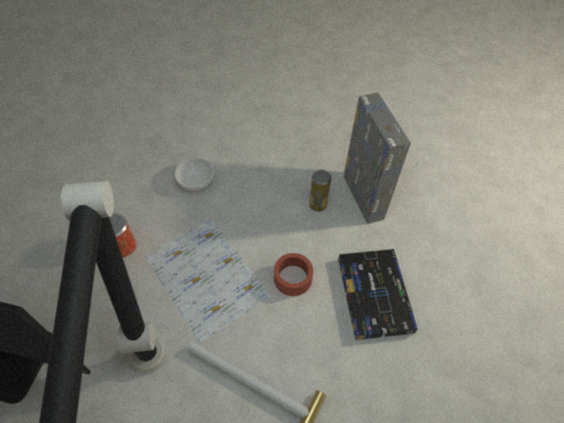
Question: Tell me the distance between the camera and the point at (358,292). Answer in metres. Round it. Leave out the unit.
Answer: 1.2

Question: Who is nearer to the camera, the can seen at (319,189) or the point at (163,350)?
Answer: point at (163,350)

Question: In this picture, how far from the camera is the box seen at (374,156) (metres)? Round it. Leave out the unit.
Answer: 1.2

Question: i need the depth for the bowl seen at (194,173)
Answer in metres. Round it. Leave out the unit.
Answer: 1.4

